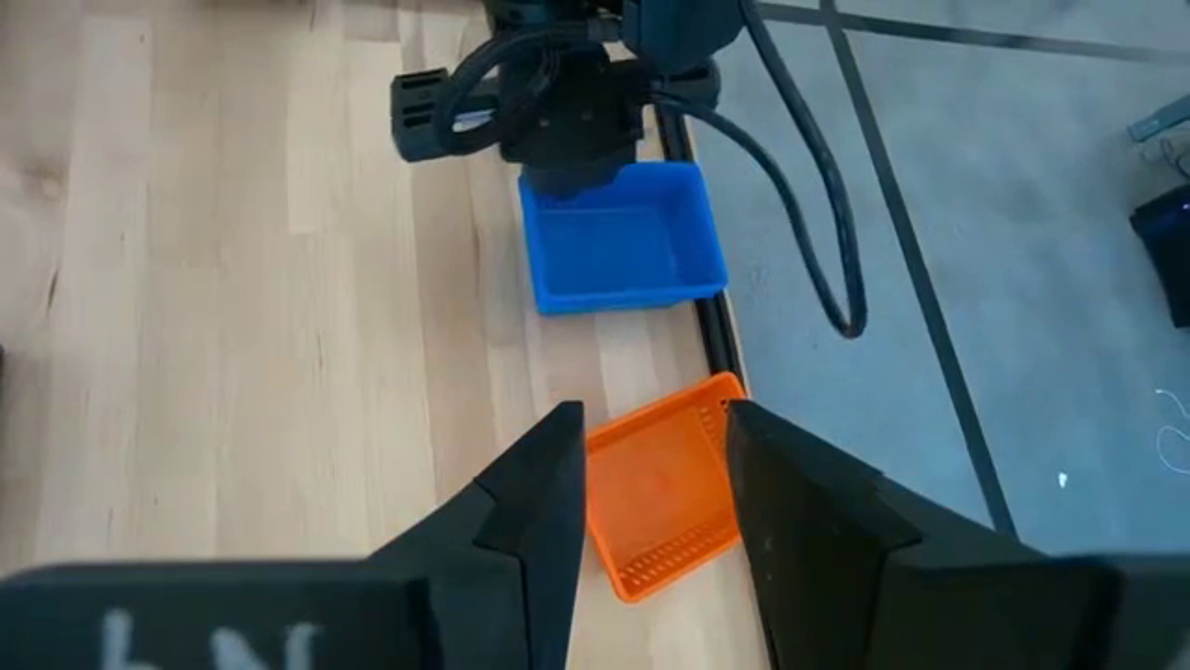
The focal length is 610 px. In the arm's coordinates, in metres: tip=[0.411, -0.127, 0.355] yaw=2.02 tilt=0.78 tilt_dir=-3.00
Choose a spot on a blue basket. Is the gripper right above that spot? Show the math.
Blue basket: pixel (625, 254)
Going straight down, the gripper lands at: (460, 541)
Error right in the image ≈ 0.120 m
Error up in the image ≈ 0.241 m
Image right, in the arm's axes = (cos(yaw), sin(yaw)) = (cos(2.02), sin(2.02)) = (-0.434, 0.901)
Image up, in the arm's axes = (-sin(yaw), cos(yaw)) = (-0.901, -0.434)
Move = error right × image right + error up × image up = 0.120 × (-0.434, 0.901) + 0.241 × (-0.901, -0.434) = (-0.269, 0.004) m
Target = tip + move = (0.411, -0.127) + (-0.269, 0.004) = (0.142, -0.123) m
Distance to move = √((-0.269)² + 0.004²) = 0.269 m
Lined up (within 0.02 m)? 0.269 ≥ 0.02, so no
